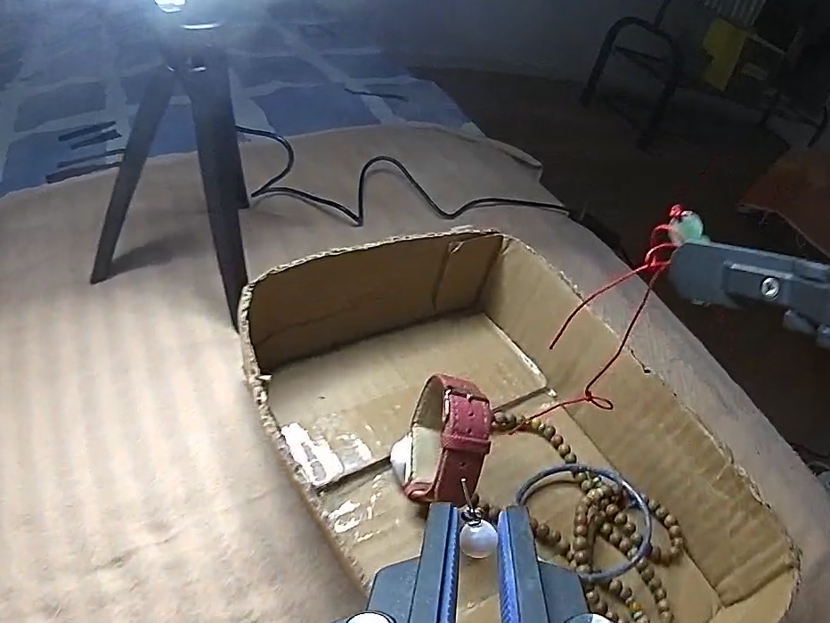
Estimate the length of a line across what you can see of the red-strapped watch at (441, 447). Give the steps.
True size: about 6.0 cm
Edges: (421, 505), (465, 379)
Size in pixels = sqrt((465 - 421)^2 + (505 - 379)^2) = 133 px
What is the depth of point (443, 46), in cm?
160.7
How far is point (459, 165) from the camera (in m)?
0.502
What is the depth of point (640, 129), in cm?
179.1
